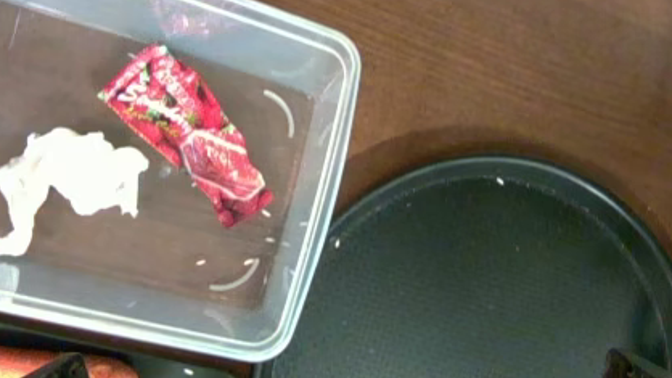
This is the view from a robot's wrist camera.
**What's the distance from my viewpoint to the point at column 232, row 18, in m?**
0.297 m

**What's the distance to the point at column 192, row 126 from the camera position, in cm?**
35.9 cm

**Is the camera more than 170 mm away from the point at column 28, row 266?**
yep

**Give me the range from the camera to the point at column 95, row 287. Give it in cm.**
34.3 cm

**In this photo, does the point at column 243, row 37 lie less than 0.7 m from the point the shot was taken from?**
yep

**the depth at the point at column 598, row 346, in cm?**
41.4 cm

